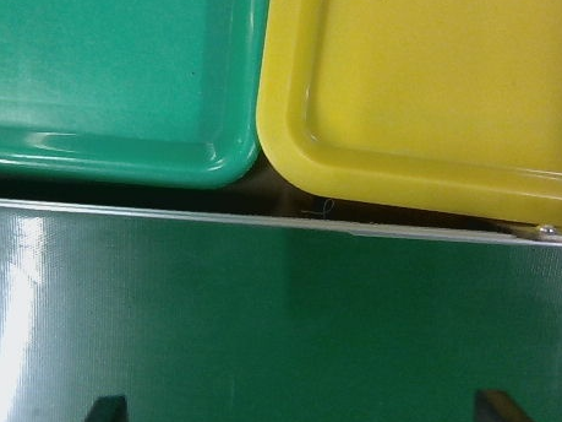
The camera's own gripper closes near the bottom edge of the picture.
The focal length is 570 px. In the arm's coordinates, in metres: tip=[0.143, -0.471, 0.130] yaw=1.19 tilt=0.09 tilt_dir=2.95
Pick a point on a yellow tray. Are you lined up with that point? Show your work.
Yellow tray: pixel (454, 52)
Where the gripper would land: (288, 343)
Error right in the picture ≈ 0.086 m
Error up in the picture ≈ 0.126 m
Picture right, in the arm's axes = (cos(yaw), sin(yaw)) = (cos(1.19), sin(1.19)) = (0.372, 0.928)
Picture up, in the arm's axes = (-sin(yaw), cos(yaw)) = (-0.928, 0.372)
Move = error right × picture right + error up × picture up = 0.086 × (0.372, 0.928) + 0.126 × (-0.928, 0.372) = (-0.085, 0.127) m
Goal = tip + move = (0.143, -0.471) + (-0.085, 0.127) = (0.058, -0.344) m
Distance to move = √((-0.085)² + 0.127²) = 0.153 m
Lined up (within 0.02 m)? 0.153 ≥ 0.02, so no
